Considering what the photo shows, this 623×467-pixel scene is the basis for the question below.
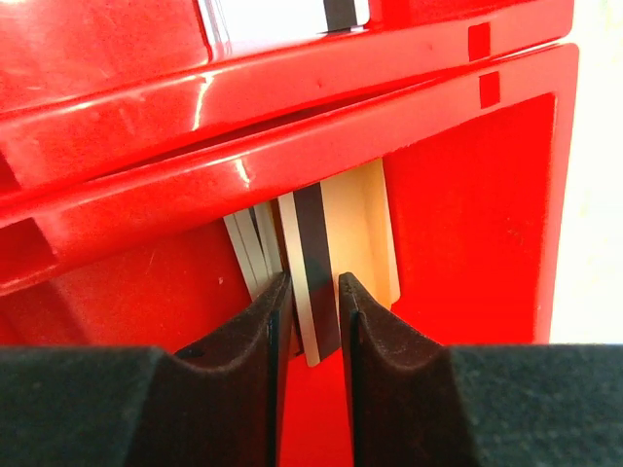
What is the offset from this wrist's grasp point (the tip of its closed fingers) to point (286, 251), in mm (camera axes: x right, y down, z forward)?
(-11, -11, 0)

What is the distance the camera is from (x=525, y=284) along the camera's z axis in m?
0.125

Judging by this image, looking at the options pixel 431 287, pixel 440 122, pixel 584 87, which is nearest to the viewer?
pixel 440 122

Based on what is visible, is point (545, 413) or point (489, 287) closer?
point (545, 413)

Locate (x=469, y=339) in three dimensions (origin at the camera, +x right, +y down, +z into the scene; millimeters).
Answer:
(63, 41, 157)

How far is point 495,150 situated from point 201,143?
0.091 metres

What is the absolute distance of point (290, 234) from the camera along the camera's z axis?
148mm

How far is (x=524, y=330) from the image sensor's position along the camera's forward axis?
13.2 centimetres

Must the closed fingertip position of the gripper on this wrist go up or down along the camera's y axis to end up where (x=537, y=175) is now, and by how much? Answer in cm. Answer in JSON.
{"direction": "up", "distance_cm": 3.4}

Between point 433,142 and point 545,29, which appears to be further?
point 433,142

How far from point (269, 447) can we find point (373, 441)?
27 millimetres

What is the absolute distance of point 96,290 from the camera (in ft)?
0.408

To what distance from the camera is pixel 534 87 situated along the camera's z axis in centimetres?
9.0

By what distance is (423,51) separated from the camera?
7.3cm

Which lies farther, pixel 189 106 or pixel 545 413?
pixel 189 106

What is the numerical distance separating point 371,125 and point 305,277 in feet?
0.317

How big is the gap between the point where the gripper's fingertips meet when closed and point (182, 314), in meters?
0.051

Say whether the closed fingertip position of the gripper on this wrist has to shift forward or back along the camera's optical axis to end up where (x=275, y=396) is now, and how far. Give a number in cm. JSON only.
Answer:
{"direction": "back", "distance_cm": 5.5}

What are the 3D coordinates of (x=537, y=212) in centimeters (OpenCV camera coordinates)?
(6.5, -0.8, 11.2)

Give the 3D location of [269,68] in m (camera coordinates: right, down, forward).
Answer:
(-0.008, -0.027, 0.061)

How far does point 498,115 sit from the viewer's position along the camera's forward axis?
0.357 ft

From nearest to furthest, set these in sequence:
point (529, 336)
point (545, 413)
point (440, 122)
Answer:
1. point (545, 413)
2. point (440, 122)
3. point (529, 336)

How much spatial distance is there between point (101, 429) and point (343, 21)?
0.466 ft

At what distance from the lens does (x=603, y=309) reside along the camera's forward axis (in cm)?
34.7

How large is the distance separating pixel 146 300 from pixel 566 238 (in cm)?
28.0

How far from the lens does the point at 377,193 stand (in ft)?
0.541

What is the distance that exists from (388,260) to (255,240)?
0.069 metres
